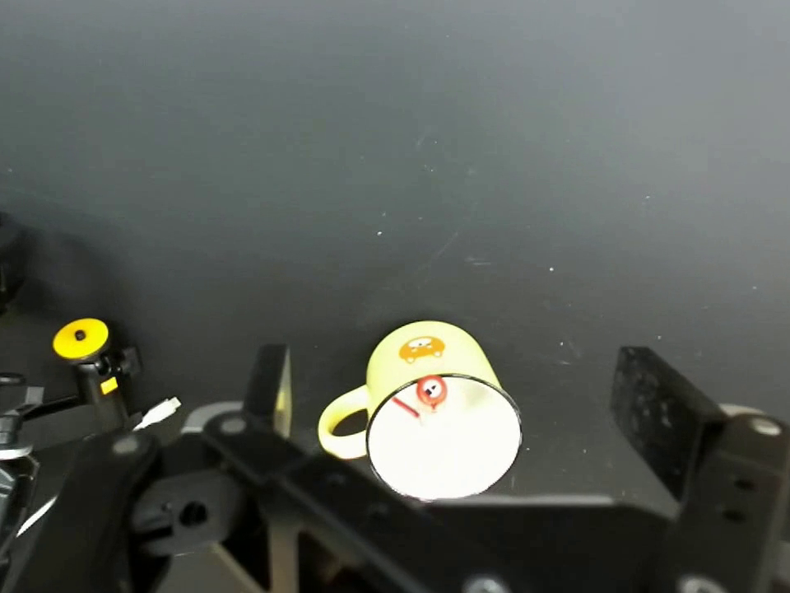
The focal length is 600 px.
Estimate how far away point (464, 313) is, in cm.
42.6
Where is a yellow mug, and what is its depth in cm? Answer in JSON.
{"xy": [439, 450], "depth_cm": 36.6}
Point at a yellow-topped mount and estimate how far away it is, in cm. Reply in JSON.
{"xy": [81, 338], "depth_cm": 38.6}
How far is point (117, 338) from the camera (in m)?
0.430
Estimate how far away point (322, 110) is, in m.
0.368
